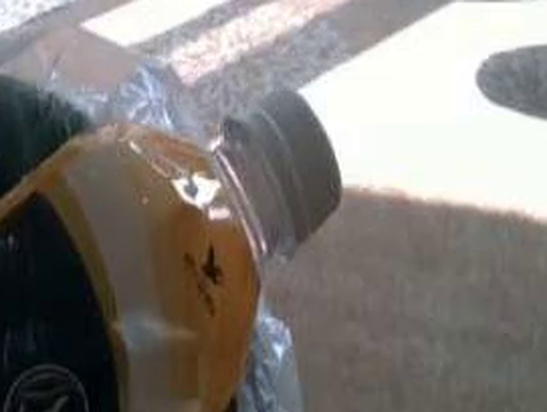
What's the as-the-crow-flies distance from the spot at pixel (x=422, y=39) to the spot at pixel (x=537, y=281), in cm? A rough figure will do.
58 centimetres

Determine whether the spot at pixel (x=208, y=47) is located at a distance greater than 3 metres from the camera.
nope

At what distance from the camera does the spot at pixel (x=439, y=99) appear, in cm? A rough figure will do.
111 centimetres

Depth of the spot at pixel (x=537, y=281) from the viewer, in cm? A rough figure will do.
80 centimetres

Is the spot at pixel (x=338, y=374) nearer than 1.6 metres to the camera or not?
yep

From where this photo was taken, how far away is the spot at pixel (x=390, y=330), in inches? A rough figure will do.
30 inches

